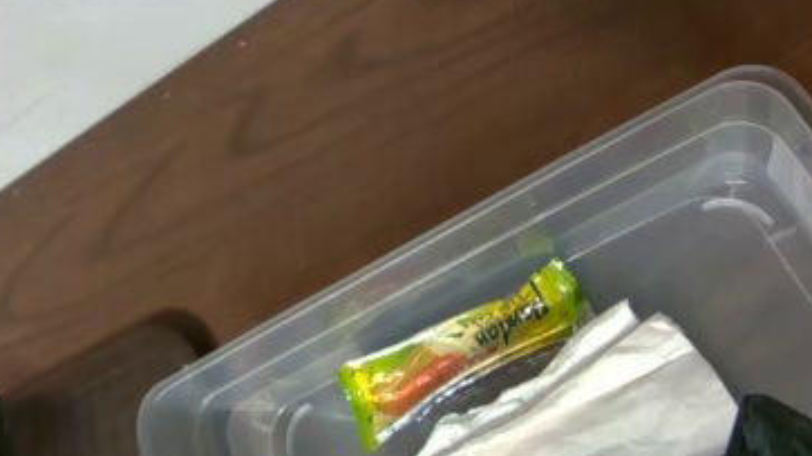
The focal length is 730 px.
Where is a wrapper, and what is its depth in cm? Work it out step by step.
Location: (461, 354)
Endpoints: (354, 409), (580, 294)
Apparent span = √((580 − 354)² + (409 − 294)²) = 254 px
True span ≈ 12.8 cm
Depth = focal length × true span / apparent span = 730 × 12.8 / 254 = 36.8 cm
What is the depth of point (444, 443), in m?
0.349
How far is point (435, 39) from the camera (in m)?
0.459
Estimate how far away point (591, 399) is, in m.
0.326
